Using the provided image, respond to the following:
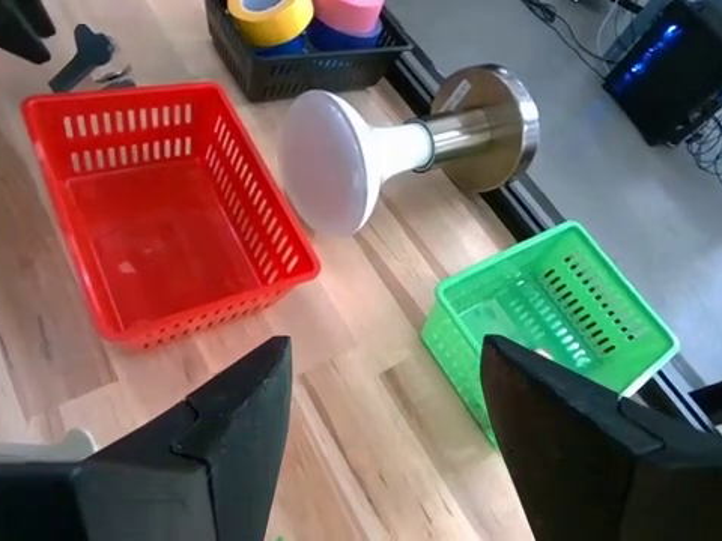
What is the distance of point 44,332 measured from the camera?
0.823 ft

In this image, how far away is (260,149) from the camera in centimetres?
37.5

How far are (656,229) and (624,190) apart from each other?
21.9cm

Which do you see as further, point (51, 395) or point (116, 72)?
point (116, 72)

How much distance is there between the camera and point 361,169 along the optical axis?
285 mm

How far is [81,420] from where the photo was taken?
23.7 cm

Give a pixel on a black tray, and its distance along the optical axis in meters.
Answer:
[294,60], 0.368 meters

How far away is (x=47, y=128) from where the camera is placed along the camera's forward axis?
26.8 cm

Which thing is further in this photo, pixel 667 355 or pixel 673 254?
pixel 673 254

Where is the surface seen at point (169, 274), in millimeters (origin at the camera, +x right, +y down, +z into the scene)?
(-116, 2, 292)

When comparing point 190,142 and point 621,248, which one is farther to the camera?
point 621,248

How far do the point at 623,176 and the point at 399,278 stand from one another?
7.507 feet

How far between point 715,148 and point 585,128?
0.750 meters

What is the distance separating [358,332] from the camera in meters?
0.320

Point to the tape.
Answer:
[307,15]

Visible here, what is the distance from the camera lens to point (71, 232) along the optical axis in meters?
0.225

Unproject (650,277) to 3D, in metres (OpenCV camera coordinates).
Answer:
(1.146, 0.027, 1.950)

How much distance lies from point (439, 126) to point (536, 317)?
0.532ft

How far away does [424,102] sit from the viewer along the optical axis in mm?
455

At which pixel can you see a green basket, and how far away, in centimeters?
[549,325], 37.8 centimeters
